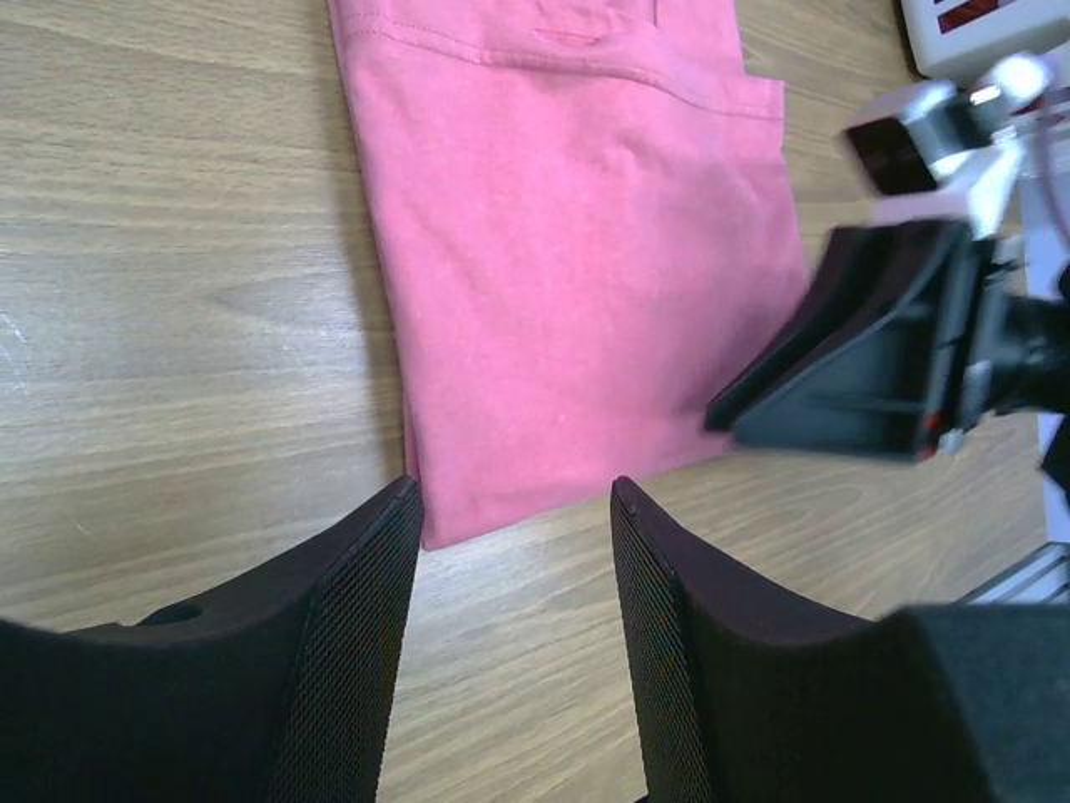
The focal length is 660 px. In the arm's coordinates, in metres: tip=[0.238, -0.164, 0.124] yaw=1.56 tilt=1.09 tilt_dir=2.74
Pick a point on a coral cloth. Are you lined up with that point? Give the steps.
Coral cloth: at (577, 188)
Going straight down, the gripper lands at: (344, 482)
Gap right in the picture ~ 0.103 m
Gap up in the picture ~ 0.134 m
Picture right, in the arm's axes = (cos(yaw), sin(yaw)) = (cos(1.56), sin(1.56)) = (0.011, 1.000)
Picture up, in the arm's axes = (-sin(yaw), cos(yaw)) = (-1.000, 0.011)
Move = gap right * picture right + gap up * picture up = 0.103 * (0.011, 1.000) + 0.134 * (-1.000, 0.011) = (-0.133, 0.104) m
New position = tip + move = (0.238, -0.164) + (-0.133, 0.104) = (0.105, -0.060) m
Distance to move = sqrt((-0.133)**2 + 0.104**2) = 0.169 m
Lined up (within 0.02 m)? 0.169 >= 0.02, so no
